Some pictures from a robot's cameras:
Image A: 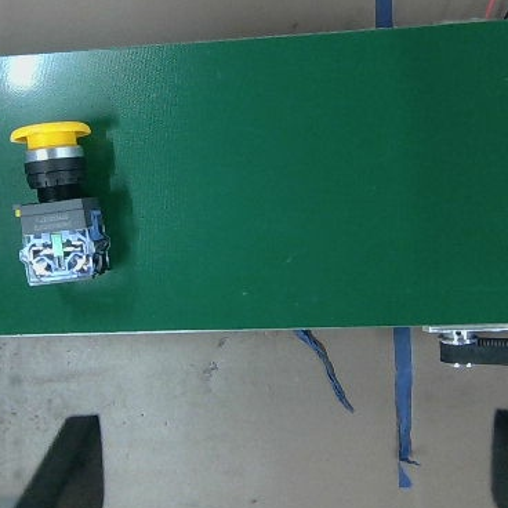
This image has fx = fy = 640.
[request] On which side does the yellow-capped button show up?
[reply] left
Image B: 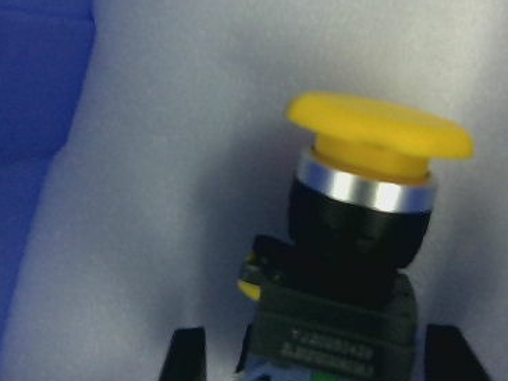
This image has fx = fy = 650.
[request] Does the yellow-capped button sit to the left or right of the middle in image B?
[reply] right
